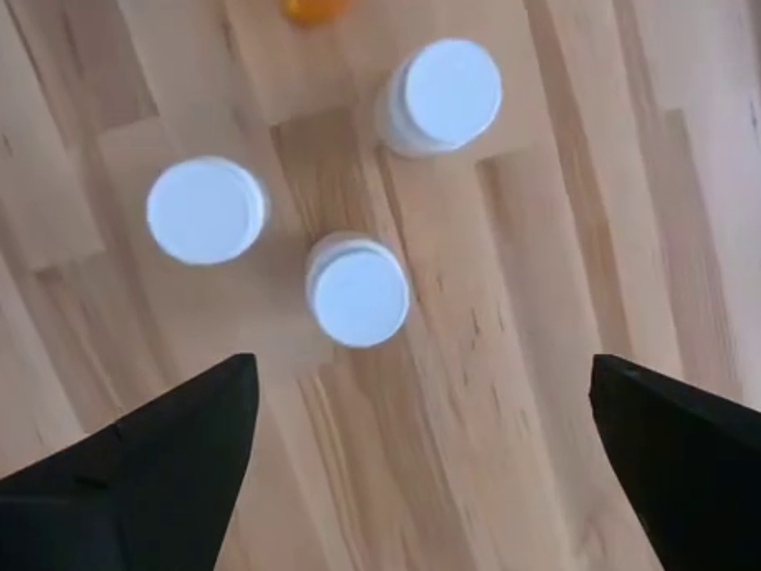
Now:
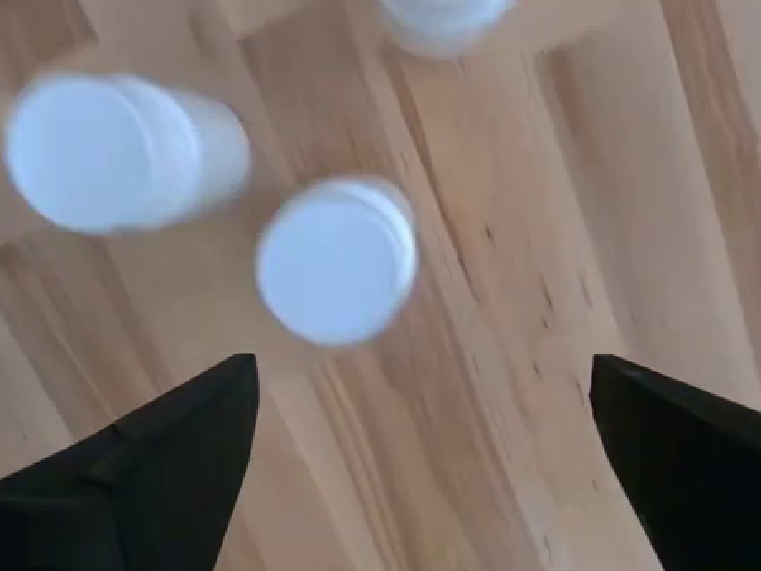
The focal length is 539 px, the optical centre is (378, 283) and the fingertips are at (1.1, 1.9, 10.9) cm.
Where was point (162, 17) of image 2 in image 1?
[213, 106]
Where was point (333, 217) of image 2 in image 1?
[365, 263]
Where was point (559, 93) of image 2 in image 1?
[490, 187]
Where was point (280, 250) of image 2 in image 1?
[333, 281]
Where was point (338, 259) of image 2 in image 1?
[369, 289]
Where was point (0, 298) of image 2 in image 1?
[35, 310]
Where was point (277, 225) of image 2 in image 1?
[315, 264]
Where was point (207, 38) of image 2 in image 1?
[246, 124]
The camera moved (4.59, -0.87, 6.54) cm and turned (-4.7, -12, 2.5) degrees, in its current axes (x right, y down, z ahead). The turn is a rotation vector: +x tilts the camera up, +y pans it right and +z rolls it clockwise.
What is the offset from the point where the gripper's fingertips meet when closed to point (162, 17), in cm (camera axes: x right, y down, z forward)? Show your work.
Same point in image 1: (213, 106)
Lens distortion: small
Without the rotation = (213, 106) rotated by (4.7, 12, -2.5) degrees = (319, 69)
Shift in x = 319 - 162 = 157 px
Pixels from centre = 319 - 378 = -59 px
Depth = (focal length × move right - pixels from centre × move ahead) / shift = (539 × 4.59 - (-59) × 6.54) / 157 = (2474.01 - (-385.86)) / 157 = 2859.87 / 157 = 18.2 cm
Right of the camera ≈ -7.4 cm
Down from the camera ≈ -9.1 cm
Offset = (right, down, depth) - fingertips = (-7.4, -9.1, 18.2) - (1.1, 1.9, 10.9) = (-8.5, -11.0, 7.3) cm
Would closing now pinch that exact spot? no
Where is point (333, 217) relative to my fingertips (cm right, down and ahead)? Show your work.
Same point in image 1: (365, 263)
Lens distortion: small
Without the rotation = (365, 263) rotated by (4.7, 12, -2.5) degrees = (477, 216)
Shift in x = 477 - 333 = 144 px
Pixels from centre = 477 - 378 = 99 px
Depth = (focal length × move right - pixels from centre × move ahead) / shift = (539 × 4.59 - 99 × 6.54) / 144 = (2474.01 - 647.46) / 144 = 1826.55 / 144 = 12.7 cm
Right of the camera = (x - centre x) × depth / focal length = (333 - 378) × 12.7 / 539 = -1.1 cm
Down from the camera = (y - centre y) × depth / focal length = (217 - 283) × 12.7 / 539 = -1.6 cm
Offset = (right, down, depth) - fingertips = (-1.1, -1.6, 12.7) - (1.1, 1.9, 10.9) = (-2.2, -3.5, 1.8) cm
Would closing now pinch that exact spot? no
